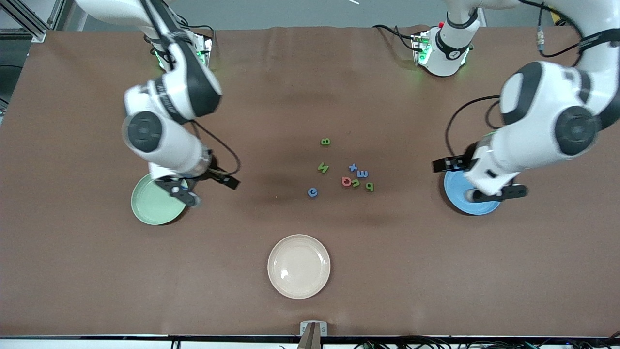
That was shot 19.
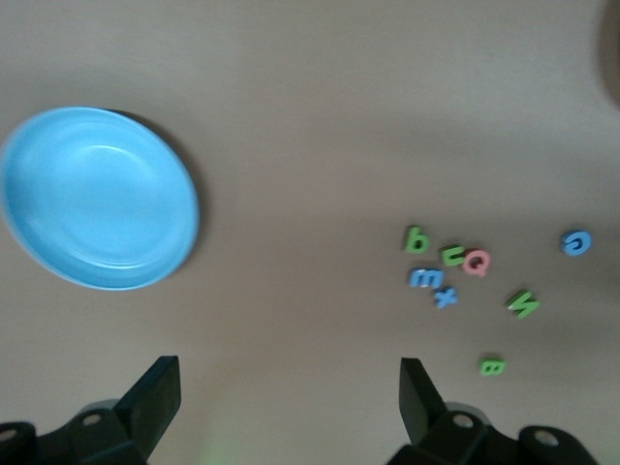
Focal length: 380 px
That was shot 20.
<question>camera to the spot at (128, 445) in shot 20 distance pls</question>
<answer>87 mm</answer>
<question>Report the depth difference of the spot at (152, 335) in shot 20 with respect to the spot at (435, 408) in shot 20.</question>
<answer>366 mm</answer>
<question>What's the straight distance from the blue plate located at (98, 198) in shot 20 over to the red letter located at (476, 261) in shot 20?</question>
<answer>445 mm</answer>
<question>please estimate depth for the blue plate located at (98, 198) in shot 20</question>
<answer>408 mm</answer>
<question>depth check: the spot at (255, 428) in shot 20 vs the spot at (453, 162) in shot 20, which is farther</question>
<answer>the spot at (255, 428) in shot 20</answer>
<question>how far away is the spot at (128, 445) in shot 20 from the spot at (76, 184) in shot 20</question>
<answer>394 mm</answer>
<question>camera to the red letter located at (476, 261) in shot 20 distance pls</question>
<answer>461 mm</answer>
